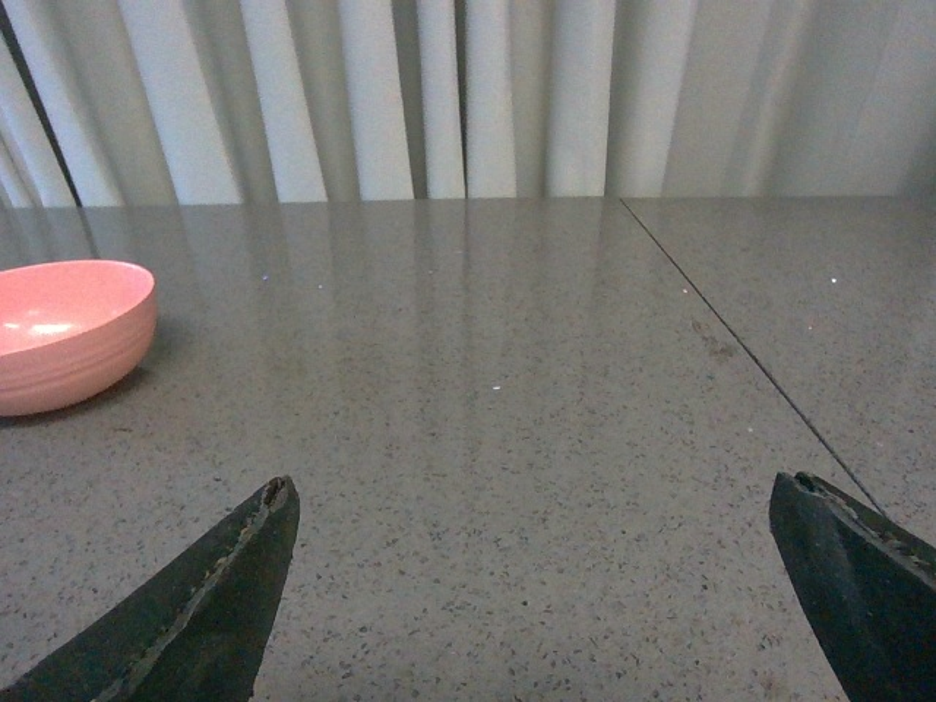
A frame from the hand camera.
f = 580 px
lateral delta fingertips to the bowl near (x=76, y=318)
Approximately 27.6 centimetres left.
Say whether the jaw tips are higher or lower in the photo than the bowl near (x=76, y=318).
The jaw tips are lower in the photo.
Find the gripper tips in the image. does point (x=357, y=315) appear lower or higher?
Point (x=357, y=315) is higher in the image.
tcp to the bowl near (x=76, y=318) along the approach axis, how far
About 27.8 centimetres.
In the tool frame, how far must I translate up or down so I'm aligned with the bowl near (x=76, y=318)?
Move the gripper 10.4 centimetres down.
